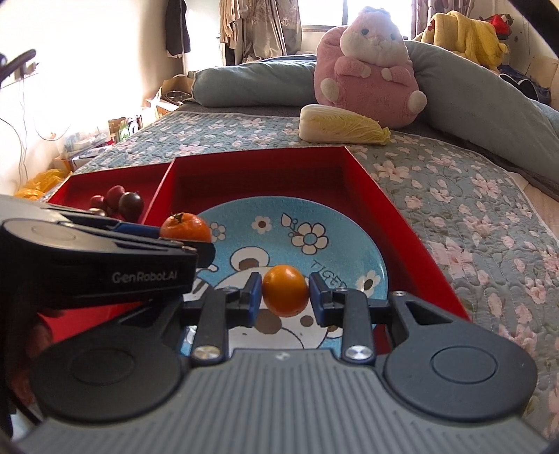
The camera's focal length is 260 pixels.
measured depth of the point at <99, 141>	109.9 centimetres
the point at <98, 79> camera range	118.6 centimetres
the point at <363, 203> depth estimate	29.7 centimetres
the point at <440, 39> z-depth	114.3 centimetres
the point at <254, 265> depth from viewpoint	25.1 centimetres
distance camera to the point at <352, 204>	31.6 centimetres
